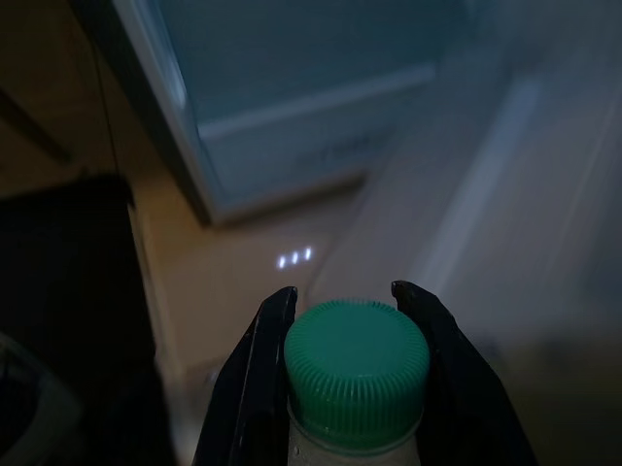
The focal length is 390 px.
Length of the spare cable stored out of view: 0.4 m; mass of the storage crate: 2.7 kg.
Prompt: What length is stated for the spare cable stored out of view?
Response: The stated length of the spare cable is 0.4 m.

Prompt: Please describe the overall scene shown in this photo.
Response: The photo shows a dim, blurry indoor setting in which two dark gripper fingers are positioned on either side of a capped bottle. Behind them are a pale surface with small bright spots of light and a bluish, panel-like structure with a light-coloured edge. A very dark area occupies the left side of the view.

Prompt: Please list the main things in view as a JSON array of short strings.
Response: ["bottle with a green cap", "dark gripper fingers", "bluish panel-like structure", "small bright spots of light", "dark area on the left"]

Prompt: How far is the green-capped bottle at (x=357, y=364) from me, looking through this camera in centimetres? Roughly is fine.
Response: 7

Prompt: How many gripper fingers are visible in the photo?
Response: Two gripper fingers.

Prompt: Tell me how far into the scene pixel (x=46, y=411) sits, measured from the camera. Give it in centimetres. Roughly is fine.
Response: 39

